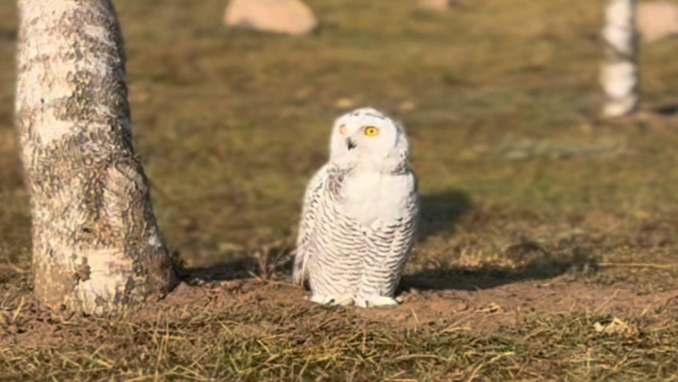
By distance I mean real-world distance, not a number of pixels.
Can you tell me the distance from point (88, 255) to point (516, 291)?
223 cm

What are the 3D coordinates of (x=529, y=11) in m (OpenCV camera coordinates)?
(3.57, -3.37, 22.30)

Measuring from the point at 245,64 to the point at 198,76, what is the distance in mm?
1106

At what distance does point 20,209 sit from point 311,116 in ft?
17.3

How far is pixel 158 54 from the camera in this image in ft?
58.4

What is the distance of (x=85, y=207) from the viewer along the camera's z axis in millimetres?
5615

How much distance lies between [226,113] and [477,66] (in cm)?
484

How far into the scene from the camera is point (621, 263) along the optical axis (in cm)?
762

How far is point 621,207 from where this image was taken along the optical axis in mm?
10403

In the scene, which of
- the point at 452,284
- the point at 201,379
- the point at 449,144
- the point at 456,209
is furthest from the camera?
the point at 449,144

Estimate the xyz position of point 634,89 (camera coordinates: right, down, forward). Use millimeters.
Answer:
(3710, -1276, 14918)

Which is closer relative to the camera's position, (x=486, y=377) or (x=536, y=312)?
(x=486, y=377)

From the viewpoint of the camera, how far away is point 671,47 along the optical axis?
19.1 metres

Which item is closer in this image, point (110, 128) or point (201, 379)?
point (201, 379)

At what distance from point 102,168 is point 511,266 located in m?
3.01

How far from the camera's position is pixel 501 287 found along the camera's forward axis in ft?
21.1

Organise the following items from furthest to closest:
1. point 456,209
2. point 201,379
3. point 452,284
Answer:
point 456,209 > point 452,284 > point 201,379

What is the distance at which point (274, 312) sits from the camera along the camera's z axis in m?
5.59

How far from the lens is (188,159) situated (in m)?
12.6

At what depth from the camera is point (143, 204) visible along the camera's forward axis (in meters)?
5.79

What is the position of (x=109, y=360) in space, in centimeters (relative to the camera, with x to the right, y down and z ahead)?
(-96, 71, 495)

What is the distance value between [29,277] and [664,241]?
471 centimetres
